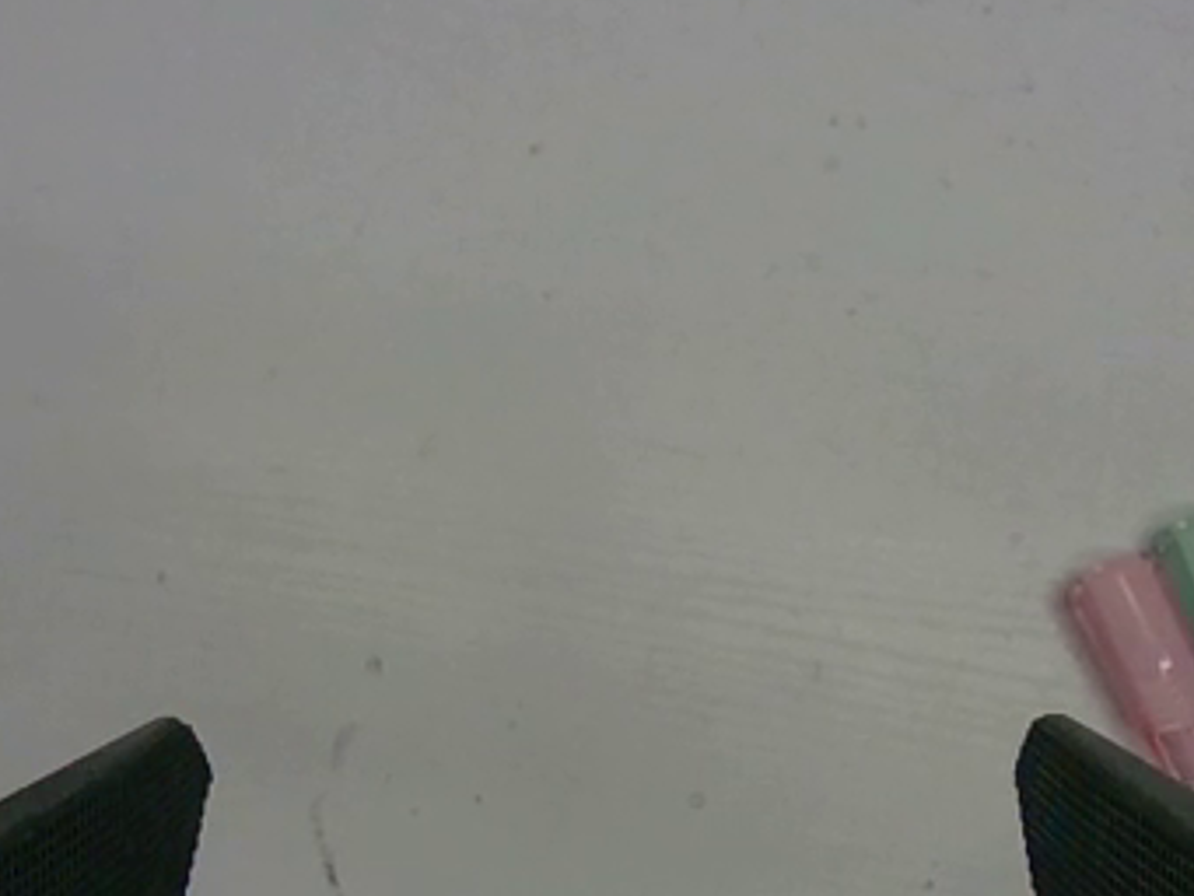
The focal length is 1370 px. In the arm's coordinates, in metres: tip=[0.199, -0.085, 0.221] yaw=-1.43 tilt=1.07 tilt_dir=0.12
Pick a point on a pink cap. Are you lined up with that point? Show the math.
Pink cap: pixel (1118, 603)
Spot straight below the gripper: (601, 878)
Gap right in the picture: about 0.137 m
Gap up in the picture: about 0.071 m
Picture right, in the arm's axes = (cos(yaw), sin(yaw)) = (cos(-1.43), sin(-1.43)) = (0.140, -0.990)
Picture up, in the arm's axes = (-sin(yaw), cos(yaw)) = (0.990, 0.140)
Move = gap right * picture right + gap up * picture up = 0.137 * (0.140, -0.990) + 0.071 * (0.990, 0.140) = (0.089, -0.126) m
Goal = tip + move = (0.199, -0.085) + (0.089, -0.126) = (0.288, -0.211) m
Length of the move = sqrt(0.089^2 + (-0.126)^2) = 0.154 m
Lined up (within 0.02 m)? 0.154 >= 0.02, so no
